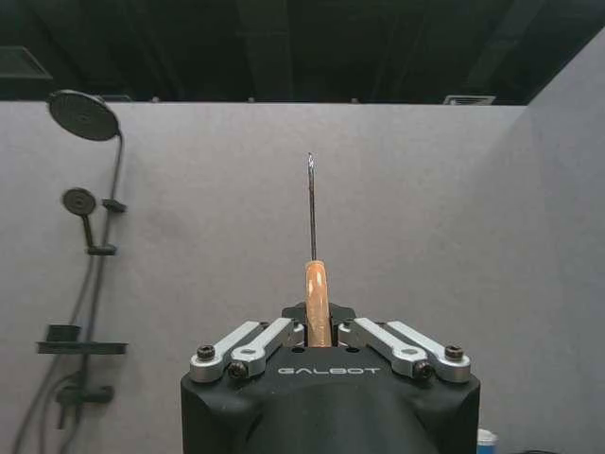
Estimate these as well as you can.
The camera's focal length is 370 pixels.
Question: Give me the depth of pixel 190,212.
Answer: around 5.0 ft

Question: Find the distance between pixel 49,237 and the camera.
Answer: around 4.9 ft

Question: If you measured from the camera, would pixel 558,287 or pixel 516,55 be closer?
Answer: pixel 558,287

Question: Along the viewing direction, how far away is pixel 75,119?
Answer: around 4.2 ft

Question: Pixel 272,302 — depth?
Answer: around 4.7 ft

